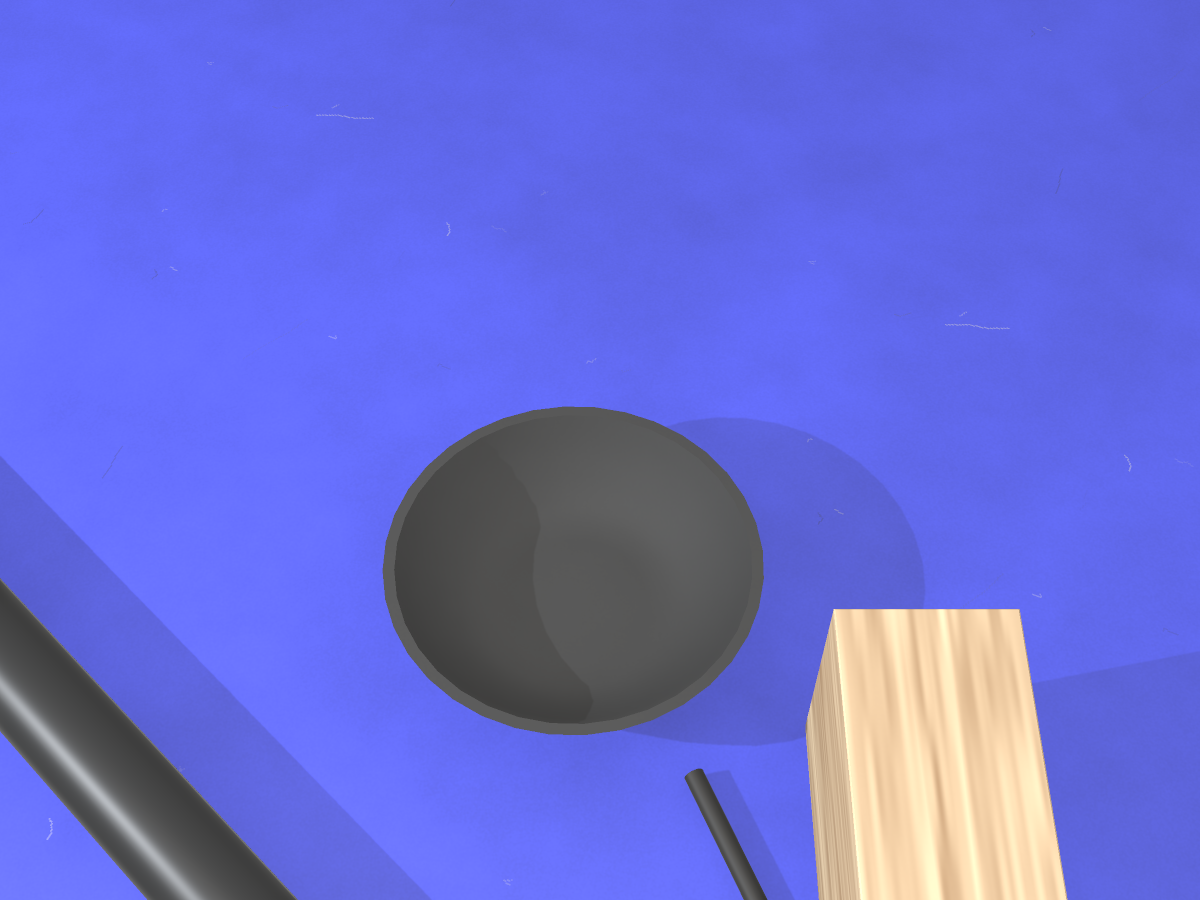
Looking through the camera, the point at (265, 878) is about 0.388 m away.
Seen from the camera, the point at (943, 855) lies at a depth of 0.349 m.
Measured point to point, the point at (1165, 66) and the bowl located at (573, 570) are 0.285 m apart.
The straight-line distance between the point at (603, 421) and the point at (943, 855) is 0.159 m.
